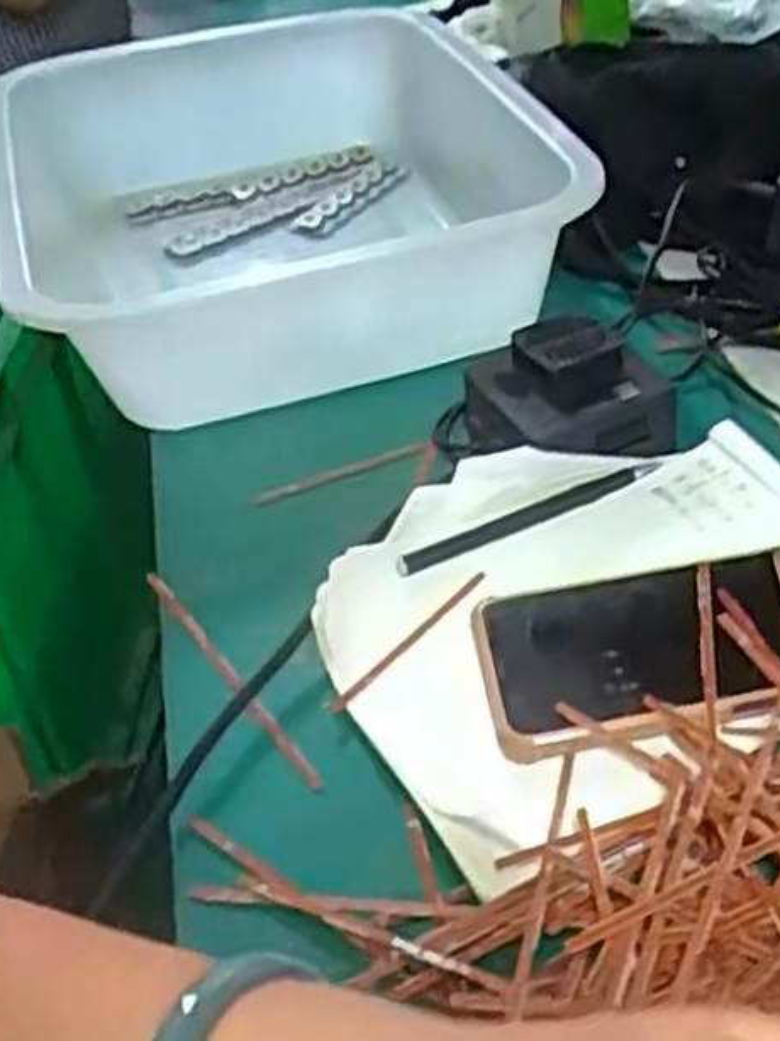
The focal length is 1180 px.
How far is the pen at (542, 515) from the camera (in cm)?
50.7
